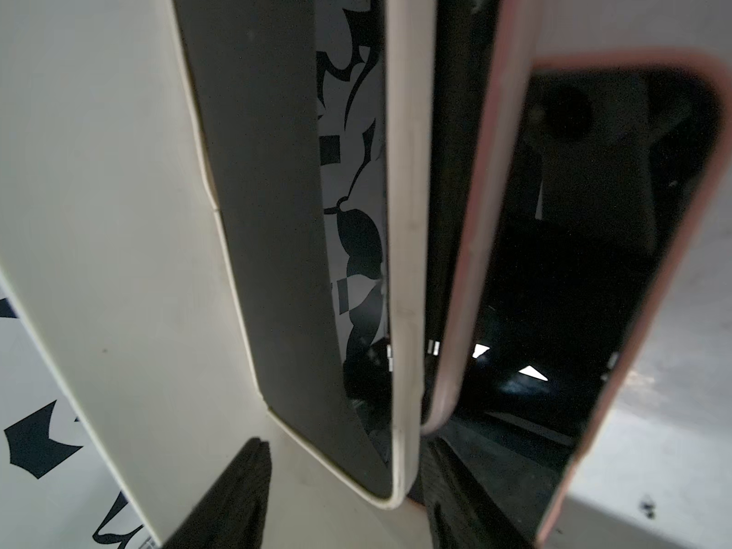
> how far away is the point at (181, 71) from the camera in this shot
I need it in centimetres. Roughly is fine.
9
> how far away is the point at (34, 482) from the camera in this shot
I need it in centimetres. Roughly is fine.
47
> how far away is the point at (164, 20) from the camera in this shot
I need it in centimetres. Roughly is fine.
9
